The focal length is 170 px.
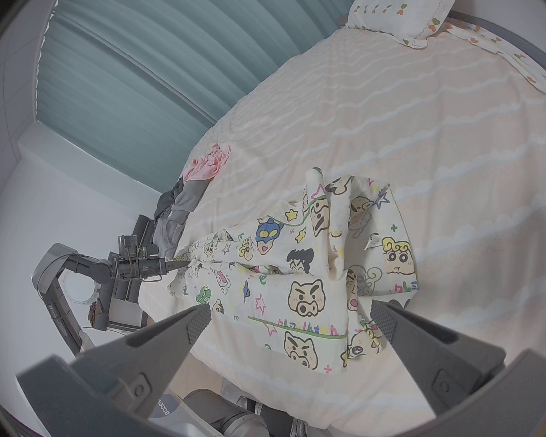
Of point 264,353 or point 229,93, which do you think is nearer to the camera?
point 264,353

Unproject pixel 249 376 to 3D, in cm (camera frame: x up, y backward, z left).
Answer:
(-24.4, -20.7, 4.2)

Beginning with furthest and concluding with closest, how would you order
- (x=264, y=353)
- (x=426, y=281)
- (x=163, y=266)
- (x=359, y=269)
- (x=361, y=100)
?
(x=163, y=266) > (x=361, y=100) > (x=264, y=353) > (x=359, y=269) > (x=426, y=281)

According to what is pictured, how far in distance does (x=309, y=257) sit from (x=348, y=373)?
0.450 feet

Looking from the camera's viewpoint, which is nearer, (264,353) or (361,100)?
(264,353)

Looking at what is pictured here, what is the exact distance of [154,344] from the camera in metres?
0.046

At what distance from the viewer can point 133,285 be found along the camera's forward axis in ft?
5.829

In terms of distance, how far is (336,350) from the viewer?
12.8cm

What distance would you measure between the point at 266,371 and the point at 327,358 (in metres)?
0.123

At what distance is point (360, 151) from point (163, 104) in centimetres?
185.9

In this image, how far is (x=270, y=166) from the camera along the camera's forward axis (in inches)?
15.43

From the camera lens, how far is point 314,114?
36.3 cm

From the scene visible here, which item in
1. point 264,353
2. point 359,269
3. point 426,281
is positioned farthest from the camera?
point 264,353

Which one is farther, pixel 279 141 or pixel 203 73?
pixel 203 73

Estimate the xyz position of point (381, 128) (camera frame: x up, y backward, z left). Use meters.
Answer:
(0.145, -0.221, -0.170)

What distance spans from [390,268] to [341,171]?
0.158 metres

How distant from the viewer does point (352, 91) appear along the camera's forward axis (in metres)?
0.303

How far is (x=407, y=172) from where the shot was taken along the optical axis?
0.173 meters

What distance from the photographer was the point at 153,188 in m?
2.384

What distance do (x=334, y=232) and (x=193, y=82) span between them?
170.4cm

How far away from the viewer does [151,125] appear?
1478 mm

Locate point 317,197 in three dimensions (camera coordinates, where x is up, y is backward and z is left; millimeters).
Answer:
(23, -175, -46)

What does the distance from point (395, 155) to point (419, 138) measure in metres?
0.045
